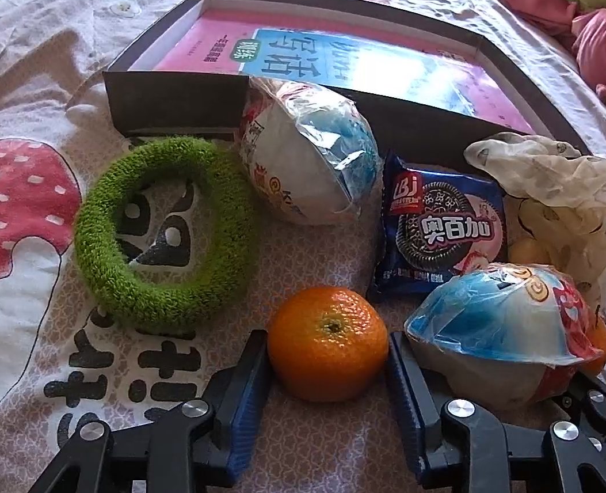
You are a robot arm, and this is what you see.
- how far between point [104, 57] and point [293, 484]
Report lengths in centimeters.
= 29.8
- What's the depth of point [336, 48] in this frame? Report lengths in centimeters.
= 26.3
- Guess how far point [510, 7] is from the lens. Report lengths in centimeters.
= 68.6
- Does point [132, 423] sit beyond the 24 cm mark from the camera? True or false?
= false
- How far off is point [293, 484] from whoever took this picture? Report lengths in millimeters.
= 93
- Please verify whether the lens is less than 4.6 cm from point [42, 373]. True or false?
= false
